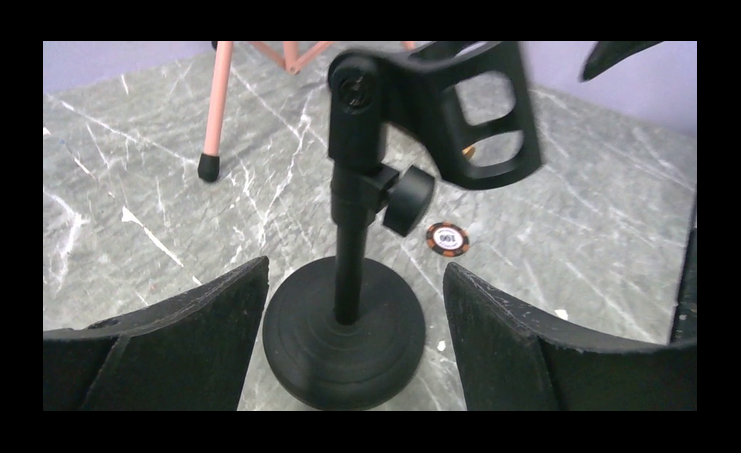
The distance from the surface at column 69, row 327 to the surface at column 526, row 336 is 29.4 cm.
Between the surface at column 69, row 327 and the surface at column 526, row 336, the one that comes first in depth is the surface at column 526, row 336.
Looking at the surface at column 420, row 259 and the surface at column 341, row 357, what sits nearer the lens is the surface at column 341, row 357.
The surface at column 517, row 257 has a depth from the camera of 30.1 cm.
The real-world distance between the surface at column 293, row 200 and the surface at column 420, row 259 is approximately 13.8 cm.
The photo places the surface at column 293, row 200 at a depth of 33.1 cm.
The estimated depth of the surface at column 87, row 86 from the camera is 45.2 cm.
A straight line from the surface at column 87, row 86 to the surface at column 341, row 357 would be 52.0 cm long.
